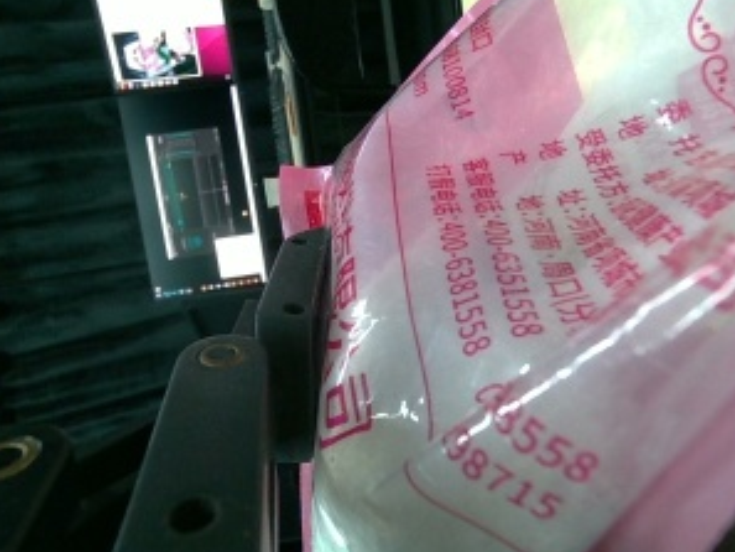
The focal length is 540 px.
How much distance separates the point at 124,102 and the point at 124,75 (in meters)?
0.119

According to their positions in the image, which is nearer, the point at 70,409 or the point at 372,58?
the point at 372,58

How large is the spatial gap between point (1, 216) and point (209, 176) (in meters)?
1.227

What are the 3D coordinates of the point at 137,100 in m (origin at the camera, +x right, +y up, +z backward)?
(-0.908, 0.695, -2.114)

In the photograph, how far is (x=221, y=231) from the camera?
7.263 feet

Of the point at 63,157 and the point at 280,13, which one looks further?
the point at 63,157

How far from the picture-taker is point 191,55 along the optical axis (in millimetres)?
2150

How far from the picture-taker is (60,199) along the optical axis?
2621 millimetres

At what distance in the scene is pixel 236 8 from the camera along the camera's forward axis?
2114 millimetres

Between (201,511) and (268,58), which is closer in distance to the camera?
(201,511)

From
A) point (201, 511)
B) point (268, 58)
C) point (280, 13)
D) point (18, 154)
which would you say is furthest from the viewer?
point (18, 154)

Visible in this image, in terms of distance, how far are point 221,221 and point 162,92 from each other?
551 millimetres

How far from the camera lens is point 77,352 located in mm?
2788

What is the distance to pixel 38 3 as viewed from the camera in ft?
7.996

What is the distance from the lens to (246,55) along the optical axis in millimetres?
2148

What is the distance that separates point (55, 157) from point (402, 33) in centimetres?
191.0

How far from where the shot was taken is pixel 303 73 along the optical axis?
148.5 cm

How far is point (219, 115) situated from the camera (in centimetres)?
214.2

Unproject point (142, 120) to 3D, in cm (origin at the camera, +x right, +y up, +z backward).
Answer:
(-89.3, 62.0, -212.6)

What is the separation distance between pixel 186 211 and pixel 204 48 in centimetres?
65.8

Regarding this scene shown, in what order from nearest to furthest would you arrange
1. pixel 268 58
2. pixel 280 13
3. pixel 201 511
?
pixel 201 511
pixel 280 13
pixel 268 58

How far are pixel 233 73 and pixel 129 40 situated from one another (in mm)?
419

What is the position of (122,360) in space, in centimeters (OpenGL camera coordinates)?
(-128.5, -44.1, -282.0)
